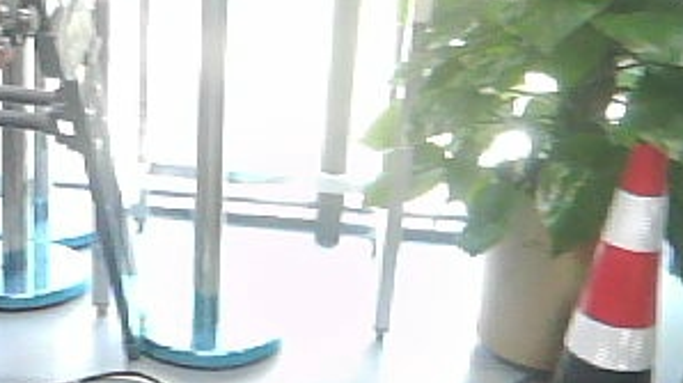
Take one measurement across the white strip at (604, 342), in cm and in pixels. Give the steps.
Real span: about 13.4 cm
Edges: (566, 334), (653, 354)
Apparent span = sqrt((653 - 566)^2 + (354 - 334)^2) = 89 px
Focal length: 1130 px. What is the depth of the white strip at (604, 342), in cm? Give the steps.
Distance from the camera = focal length * real span / apparent span = 1130 * 13.4 / 89 = 170.1 cm
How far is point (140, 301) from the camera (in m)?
2.009
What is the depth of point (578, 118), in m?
1.906
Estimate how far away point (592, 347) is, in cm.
178.8
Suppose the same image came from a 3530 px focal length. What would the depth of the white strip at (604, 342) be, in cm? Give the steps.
Distance from the camera = focal length * real span / apparent span = 3530 * 13.4 / 89 = 531.5 cm
